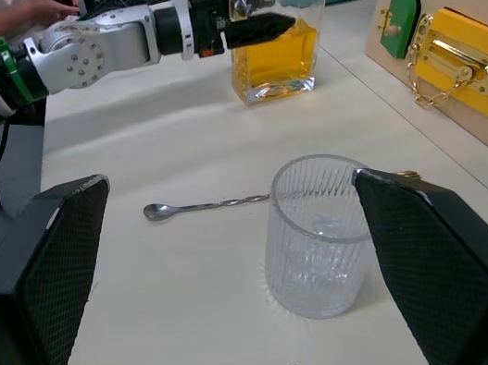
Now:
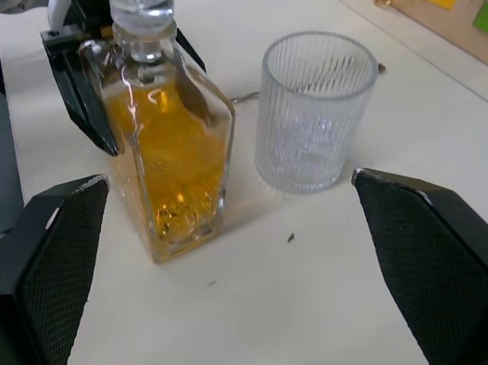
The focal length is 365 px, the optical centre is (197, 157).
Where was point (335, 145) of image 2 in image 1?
[345, 277]
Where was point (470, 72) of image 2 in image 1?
out of view
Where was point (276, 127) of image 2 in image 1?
[283, 250]
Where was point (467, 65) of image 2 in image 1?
out of view
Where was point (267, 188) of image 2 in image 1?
[274, 304]
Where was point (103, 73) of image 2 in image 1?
hidden
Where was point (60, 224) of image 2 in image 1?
on the gripper
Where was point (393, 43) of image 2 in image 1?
[432, 149]
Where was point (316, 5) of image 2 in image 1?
[354, 99]
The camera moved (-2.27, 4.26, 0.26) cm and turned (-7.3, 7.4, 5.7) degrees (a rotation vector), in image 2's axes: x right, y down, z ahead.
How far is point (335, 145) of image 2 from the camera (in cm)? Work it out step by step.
Match in image 1: (345, 277)
Lens distortion: small
Without the rotation = (345, 277) rotated by (7.3, -7.4, -5.7) degrees = (297, 212)
Disparity in y = 212 − 145 = 67 px
Pixels from centre = 212 − 157 = 55 px
Depth = (focal length × move down − pixels from centre × move ahead) ÷ disparity = (365 × 4.26 − 55 × 0.26) ÷ 67 = (1554.9 − 14.3) ÷ 67 = 1540.6 ÷ 67 = 23.0 cm
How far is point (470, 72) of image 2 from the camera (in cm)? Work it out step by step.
Match in image 1: out of view, so can't triangulate
Estimated depth ≈ 33.7 cm
